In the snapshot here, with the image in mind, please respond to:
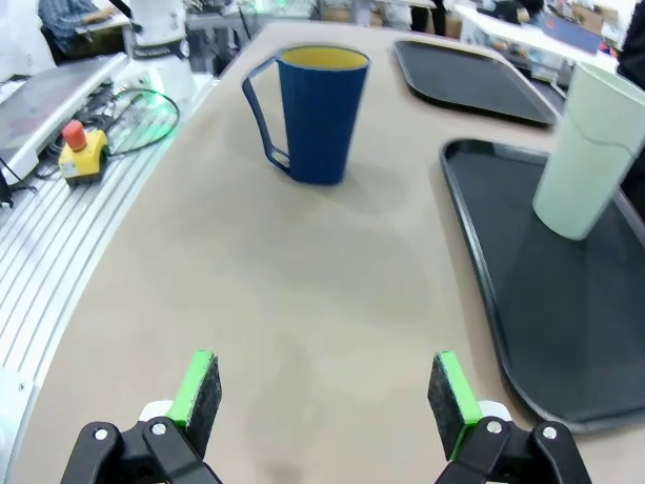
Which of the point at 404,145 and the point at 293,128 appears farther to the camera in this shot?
the point at 404,145

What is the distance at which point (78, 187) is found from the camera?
57.2 cm

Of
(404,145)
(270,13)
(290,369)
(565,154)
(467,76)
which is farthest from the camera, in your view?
(270,13)

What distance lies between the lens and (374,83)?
565mm

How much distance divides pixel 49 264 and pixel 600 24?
194.41 inches

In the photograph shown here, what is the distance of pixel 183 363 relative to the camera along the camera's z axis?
0.727ft

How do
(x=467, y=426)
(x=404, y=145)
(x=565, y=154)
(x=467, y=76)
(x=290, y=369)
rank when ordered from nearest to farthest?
(x=467, y=426), (x=290, y=369), (x=565, y=154), (x=404, y=145), (x=467, y=76)

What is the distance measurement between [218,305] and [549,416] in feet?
0.768

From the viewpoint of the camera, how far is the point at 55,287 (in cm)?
42.1

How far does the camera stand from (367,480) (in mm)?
176

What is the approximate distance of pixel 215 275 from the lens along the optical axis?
27.5cm

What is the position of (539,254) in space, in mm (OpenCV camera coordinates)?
(197, 10, 306)

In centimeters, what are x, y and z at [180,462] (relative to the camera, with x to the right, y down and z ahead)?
(-3.3, 5.1, 7.3)

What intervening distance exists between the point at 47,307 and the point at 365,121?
0.481 m

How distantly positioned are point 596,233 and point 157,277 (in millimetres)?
431

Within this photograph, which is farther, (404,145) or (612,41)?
(612,41)

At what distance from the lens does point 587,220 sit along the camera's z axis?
1.004ft

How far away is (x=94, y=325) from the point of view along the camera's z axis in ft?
0.767

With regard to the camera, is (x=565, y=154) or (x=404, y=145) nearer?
(x=565, y=154)

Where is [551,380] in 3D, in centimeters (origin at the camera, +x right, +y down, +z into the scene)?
(15.9, 9.5, 21.6)

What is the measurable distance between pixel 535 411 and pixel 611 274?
0.645ft

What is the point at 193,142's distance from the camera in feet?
1.342

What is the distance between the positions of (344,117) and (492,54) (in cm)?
77.1
